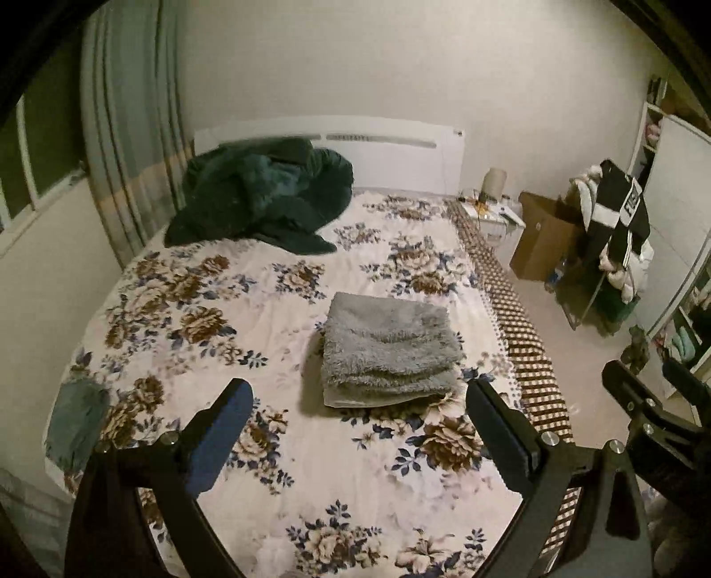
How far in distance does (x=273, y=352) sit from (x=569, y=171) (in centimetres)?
244.7

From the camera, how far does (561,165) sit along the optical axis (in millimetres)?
1495

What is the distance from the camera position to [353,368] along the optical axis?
50.5 centimetres

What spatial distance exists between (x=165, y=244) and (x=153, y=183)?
53.4 centimetres

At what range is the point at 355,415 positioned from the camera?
623 mm

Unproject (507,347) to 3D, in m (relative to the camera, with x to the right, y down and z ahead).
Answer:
(0.479, 0.144, 0.764)

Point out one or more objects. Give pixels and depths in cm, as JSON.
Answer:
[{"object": "white headboard", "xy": [391, 147], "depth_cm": 150.3}, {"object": "floral bedspread", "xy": [222, 320], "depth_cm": 79.5}, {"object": "grey fuzzy pants", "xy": [389, 351], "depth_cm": 54.0}, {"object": "dark green blanket", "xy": [262, 196], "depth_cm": 102.3}]

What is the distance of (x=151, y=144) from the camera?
1.045 m

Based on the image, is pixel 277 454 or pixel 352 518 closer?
pixel 352 518

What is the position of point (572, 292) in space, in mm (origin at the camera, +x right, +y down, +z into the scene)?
(1808, -77, 1763)

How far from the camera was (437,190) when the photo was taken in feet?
5.505

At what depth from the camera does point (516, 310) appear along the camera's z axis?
894 millimetres

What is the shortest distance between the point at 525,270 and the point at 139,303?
93.43 inches

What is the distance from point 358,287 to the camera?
0.957 meters

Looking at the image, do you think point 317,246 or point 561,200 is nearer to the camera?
point 317,246

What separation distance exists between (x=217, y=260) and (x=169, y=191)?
0.926m

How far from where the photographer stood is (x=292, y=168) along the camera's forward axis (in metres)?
1.207

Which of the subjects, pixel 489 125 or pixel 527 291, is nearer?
pixel 489 125
